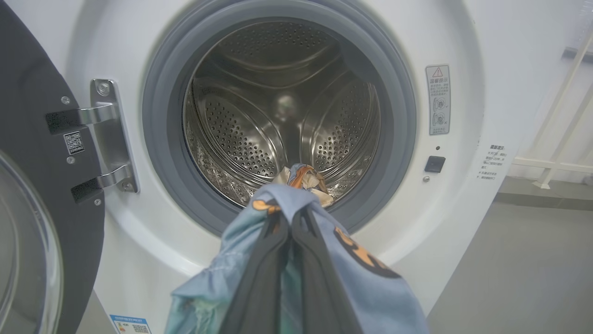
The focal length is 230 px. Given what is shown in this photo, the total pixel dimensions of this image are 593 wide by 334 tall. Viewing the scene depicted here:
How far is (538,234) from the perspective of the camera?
93.4 centimetres

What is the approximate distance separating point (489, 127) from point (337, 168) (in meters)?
0.457

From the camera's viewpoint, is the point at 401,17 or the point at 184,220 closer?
the point at 401,17

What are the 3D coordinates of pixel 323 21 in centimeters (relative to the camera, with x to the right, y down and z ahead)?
(3.0, -14.3, 23.4)

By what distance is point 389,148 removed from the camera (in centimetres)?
29.9

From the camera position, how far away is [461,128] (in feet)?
0.921

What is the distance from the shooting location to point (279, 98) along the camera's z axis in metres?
0.615

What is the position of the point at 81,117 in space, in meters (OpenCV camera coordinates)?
(-0.220, -0.043, 0.228)

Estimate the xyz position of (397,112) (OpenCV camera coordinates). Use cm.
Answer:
(12.5, -5.7, 27.3)

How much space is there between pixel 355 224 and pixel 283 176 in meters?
0.161

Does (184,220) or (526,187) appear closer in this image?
(184,220)

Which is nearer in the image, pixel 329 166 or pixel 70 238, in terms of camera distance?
pixel 70 238

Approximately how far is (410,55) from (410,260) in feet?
0.954

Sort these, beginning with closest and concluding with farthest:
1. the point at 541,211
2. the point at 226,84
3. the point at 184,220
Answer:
the point at 184,220
the point at 226,84
the point at 541,211

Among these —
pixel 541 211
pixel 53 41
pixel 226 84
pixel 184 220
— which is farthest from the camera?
pixel 541 211

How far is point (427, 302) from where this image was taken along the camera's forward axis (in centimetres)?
38.6

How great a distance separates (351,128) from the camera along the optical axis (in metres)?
0.663

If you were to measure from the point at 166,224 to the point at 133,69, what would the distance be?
0.210m

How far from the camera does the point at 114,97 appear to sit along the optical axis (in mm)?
253

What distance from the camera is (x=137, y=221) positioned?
1.051ft

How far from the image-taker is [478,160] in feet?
0.920

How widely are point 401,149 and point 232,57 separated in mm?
468

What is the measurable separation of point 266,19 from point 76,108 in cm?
21.2
